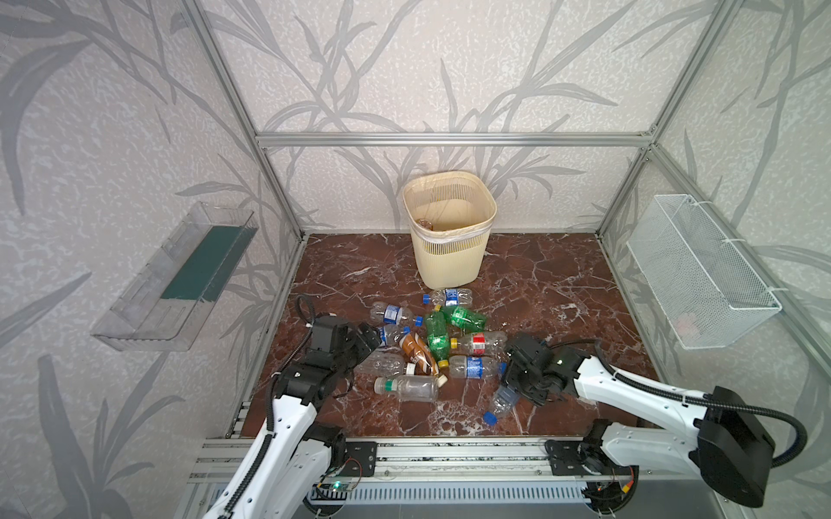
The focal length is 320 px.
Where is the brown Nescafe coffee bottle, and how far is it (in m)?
(414, 343), 0.883 m
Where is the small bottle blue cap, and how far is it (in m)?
(445, 297), 1.009 m
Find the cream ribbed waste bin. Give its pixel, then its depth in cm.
(451, 215), 110.5 cm
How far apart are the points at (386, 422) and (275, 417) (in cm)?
37.9
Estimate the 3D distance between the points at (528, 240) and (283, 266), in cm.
92.5
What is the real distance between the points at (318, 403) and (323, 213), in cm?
83.0
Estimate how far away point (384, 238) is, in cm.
122.7
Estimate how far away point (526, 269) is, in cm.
113.2
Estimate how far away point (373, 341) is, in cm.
72.0
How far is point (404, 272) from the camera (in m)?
1.125
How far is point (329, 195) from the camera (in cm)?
115.0
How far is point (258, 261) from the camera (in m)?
1.025
